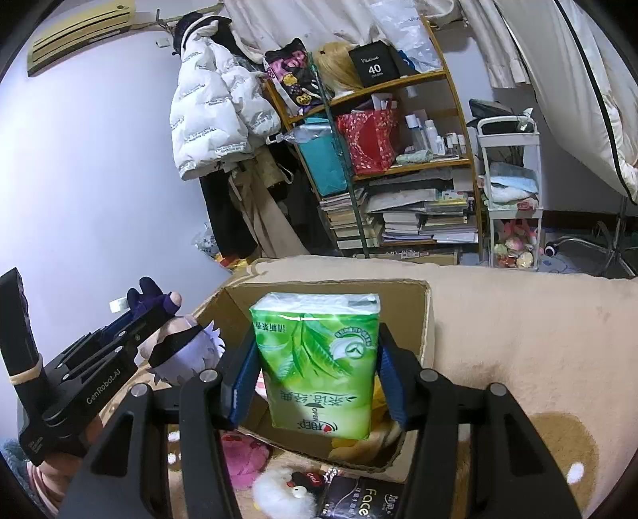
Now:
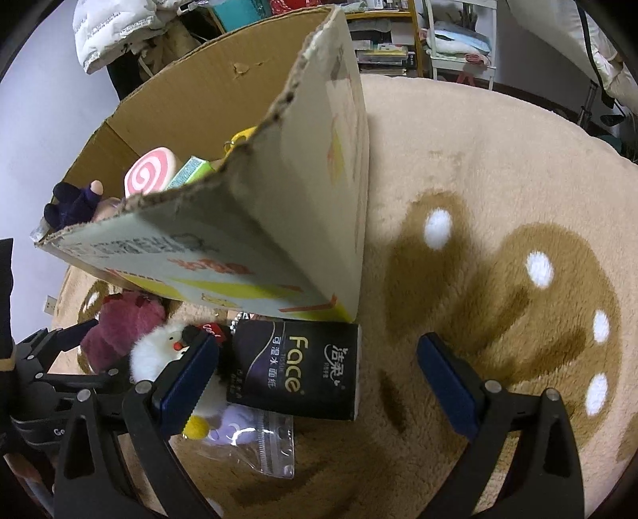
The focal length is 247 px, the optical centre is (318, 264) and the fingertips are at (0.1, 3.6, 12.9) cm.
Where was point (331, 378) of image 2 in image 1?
[386, 510]
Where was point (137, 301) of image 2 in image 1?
[251, 444]
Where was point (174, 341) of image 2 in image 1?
[287, 481]
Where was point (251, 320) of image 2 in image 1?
[343, 476]
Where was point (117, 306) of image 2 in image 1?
[237, 445]
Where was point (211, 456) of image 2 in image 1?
out of view
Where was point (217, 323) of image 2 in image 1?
[315, 472]
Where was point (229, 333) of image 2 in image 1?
[324, 480]
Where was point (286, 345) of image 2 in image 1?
[363, 493]
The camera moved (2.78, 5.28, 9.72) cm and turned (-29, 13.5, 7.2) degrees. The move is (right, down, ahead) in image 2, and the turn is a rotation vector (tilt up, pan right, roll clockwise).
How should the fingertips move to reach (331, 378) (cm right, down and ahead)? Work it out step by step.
Same point in image 1: (386, 510)
Lens distortion: too large to triangulate
Depth ~ 9.9 cm
Right of the camera ~ 0.6 cm
Down from the camera ~ 4.9 cm
From the fingertips = (right, down, depth) - fingertips = (0.6, 4.9, 9.9) - (0.1, 3.6, 12.9) = (0.5, 1.3, -3.0) cm
Is that point where the fingertips would close? maybe
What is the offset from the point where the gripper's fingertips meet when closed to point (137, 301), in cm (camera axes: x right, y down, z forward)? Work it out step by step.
Same point in image 1: (251, 444)
Lens distortion: too large to triangulate
Depth ~ 13.9 cm
Right of the camera ~ -12.8 cm
Down from the camera ~ 2.6 cm
From the fingertips = (right, down, depth) - fingertips = (-12.8, 2.6, 13.9) - (0.1, 3.6, 12.9) = (-12.9, -1.0, 1.0) cm
Is that point where the fingertips would close? no
